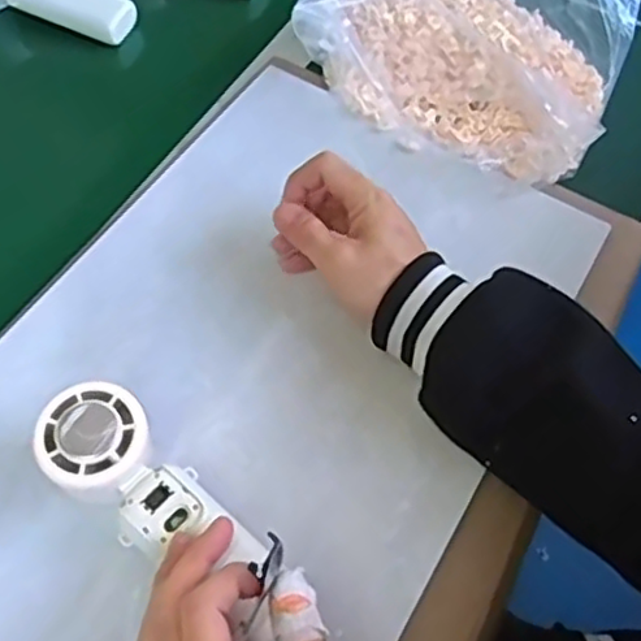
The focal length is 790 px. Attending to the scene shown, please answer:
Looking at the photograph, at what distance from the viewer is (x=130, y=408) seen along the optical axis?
429 mm

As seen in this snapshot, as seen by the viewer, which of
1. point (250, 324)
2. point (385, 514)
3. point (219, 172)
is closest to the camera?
point (385, 514)

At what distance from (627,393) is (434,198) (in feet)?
0.70

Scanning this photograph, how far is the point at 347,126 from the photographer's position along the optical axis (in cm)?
59.3

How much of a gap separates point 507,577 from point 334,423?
0.434 feet

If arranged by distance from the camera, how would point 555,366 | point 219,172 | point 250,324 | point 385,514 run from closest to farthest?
point 555,366, point 385,514, point 250,324, point 219,172

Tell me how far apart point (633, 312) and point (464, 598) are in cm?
98.7

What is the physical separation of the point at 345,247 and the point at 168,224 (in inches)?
5.99

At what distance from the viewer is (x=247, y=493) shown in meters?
0.46

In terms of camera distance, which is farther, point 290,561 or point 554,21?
point 554,21

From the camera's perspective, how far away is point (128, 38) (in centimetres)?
68.3

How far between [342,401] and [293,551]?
0.10 meters

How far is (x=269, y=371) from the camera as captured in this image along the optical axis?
0.50 meters

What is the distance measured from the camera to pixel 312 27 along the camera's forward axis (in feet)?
1.90

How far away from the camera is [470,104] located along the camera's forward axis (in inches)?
24.05

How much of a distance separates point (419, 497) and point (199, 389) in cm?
14.8

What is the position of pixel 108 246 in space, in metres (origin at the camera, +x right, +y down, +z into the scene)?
(-0.141, -0.050, 0.535)

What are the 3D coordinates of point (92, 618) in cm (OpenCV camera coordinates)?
(-11.8, 15.5, 42.9)

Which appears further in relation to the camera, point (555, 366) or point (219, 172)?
point (219, 172)

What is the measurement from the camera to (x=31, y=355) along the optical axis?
0.49 metres

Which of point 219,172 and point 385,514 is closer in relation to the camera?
point 385,514

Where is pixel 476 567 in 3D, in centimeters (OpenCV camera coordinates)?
(8.7, 13.6, 43.8)

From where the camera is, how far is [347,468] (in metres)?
0.47
